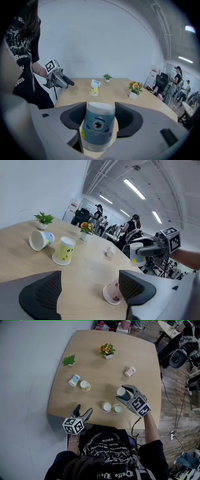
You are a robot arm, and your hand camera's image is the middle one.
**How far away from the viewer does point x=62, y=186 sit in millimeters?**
706 mm from the camera.

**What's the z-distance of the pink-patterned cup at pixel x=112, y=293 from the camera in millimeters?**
Roughly 175 mm from the viewpoint.

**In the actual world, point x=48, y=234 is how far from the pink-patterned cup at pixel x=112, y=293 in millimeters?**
299 mm or so.

